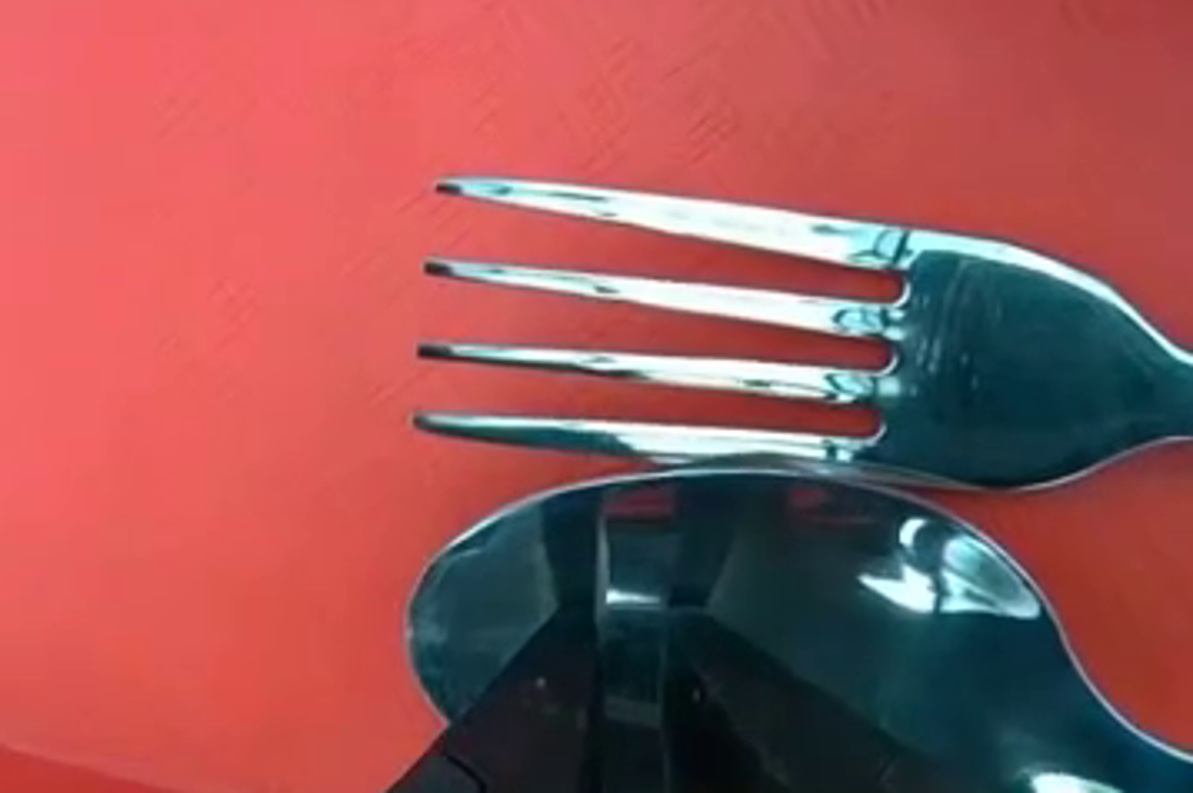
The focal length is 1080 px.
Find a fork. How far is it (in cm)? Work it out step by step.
Position in the image: (1034, 381)
Opposite edges: (998, 489), (1025, 247)
Size in the image = √((1025 − 998)² + (489 − 247)²) = 244 px
Physical size ≈ 2.3 cm
Distance from the camera = focal length × physical size / size in the image = 1080 × 2.3 / 244 = 10.2 cm
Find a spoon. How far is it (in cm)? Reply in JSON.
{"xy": [828, 564], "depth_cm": 10.9}
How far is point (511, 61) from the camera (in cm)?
11.2
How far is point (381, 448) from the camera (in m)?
0.122
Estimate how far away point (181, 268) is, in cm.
12.5
